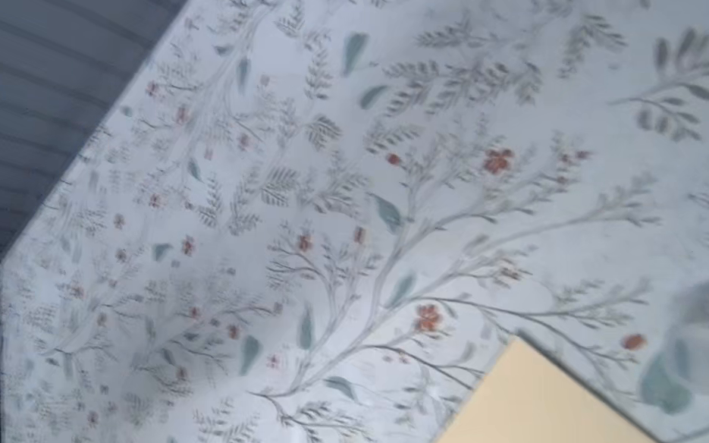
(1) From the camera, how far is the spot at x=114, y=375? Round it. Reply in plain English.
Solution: Roughly 0.50 meters from the viewpoint.
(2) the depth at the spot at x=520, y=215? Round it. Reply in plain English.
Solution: 0.30 meters.
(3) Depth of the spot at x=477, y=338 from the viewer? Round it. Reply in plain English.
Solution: Depth: 0.30 meters.
